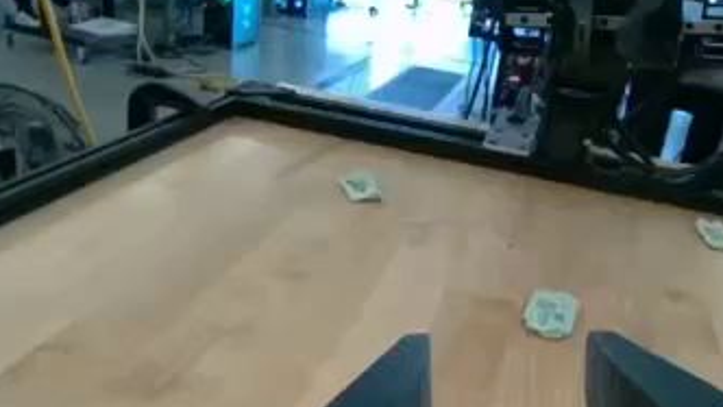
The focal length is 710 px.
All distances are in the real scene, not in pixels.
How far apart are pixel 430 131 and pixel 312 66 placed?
417.0 cm

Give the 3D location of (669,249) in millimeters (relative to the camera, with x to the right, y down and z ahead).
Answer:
(277, 41, 604)

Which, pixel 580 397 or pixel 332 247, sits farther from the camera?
pixel 332 247

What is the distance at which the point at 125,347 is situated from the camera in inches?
15.72

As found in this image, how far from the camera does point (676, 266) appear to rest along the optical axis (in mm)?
570

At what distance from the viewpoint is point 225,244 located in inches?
20.73

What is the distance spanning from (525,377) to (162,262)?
0.835 ft

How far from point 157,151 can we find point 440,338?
38.0cm

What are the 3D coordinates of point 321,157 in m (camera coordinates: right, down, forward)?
(-0.039, -0.046, 0.736)

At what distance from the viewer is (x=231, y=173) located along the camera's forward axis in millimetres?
667

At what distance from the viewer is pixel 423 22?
5.362 meters

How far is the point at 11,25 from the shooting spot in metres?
5.484

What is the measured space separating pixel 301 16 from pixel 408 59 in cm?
103.3

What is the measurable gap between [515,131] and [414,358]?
0.752 metres

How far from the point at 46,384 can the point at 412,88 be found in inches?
168.55

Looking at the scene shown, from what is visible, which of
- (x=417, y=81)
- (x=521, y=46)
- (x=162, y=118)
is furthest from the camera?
(x=417, y=81)

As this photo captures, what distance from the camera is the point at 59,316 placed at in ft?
1.384

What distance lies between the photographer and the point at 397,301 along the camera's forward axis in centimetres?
47.3

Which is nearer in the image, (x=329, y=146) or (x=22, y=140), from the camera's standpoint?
(x=329, y=146)

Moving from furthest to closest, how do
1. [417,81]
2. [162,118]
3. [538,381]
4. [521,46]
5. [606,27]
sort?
[417,81] > [162,118] > [521,46] > [606,27] > [538,381]

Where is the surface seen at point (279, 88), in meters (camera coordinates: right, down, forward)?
(-0.098, -0.142, 0.896)

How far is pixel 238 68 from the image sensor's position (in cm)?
499.9
